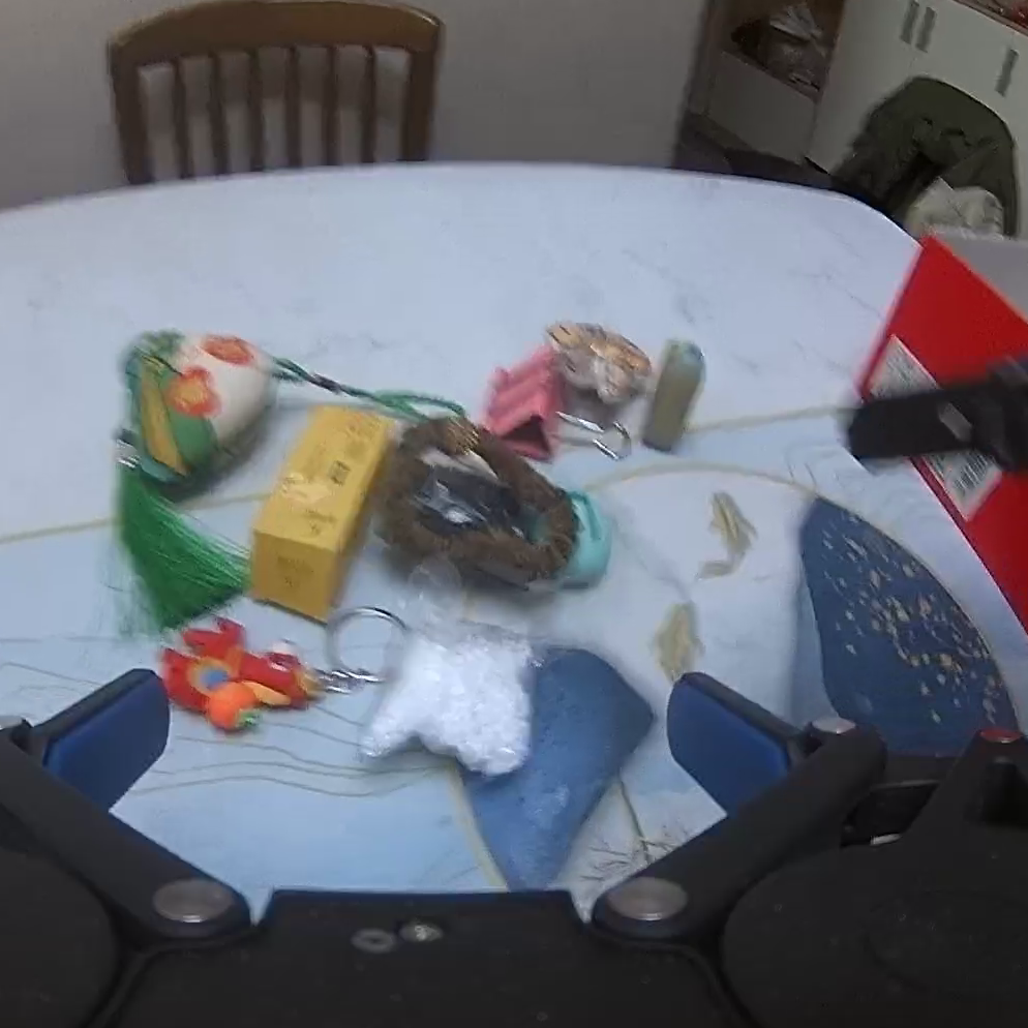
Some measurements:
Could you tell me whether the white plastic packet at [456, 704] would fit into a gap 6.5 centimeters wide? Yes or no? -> yes
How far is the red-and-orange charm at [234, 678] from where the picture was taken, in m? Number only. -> 0.236
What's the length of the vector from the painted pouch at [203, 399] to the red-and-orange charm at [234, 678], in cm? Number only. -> 11.1
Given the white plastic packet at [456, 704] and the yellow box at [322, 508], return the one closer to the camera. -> white plastic packet
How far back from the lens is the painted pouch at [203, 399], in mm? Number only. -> 286
